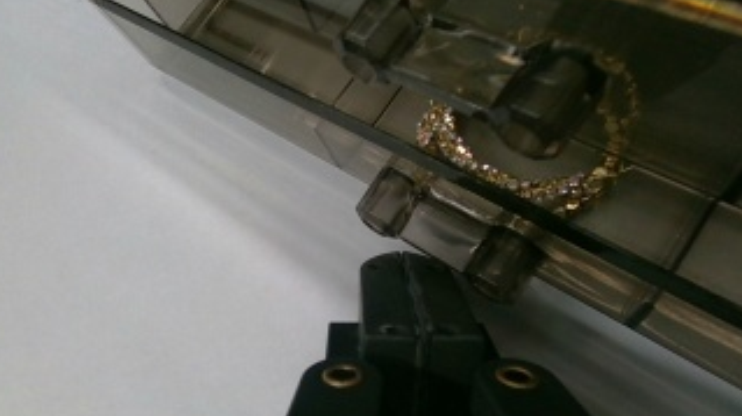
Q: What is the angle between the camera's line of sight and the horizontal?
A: ~62 degrees
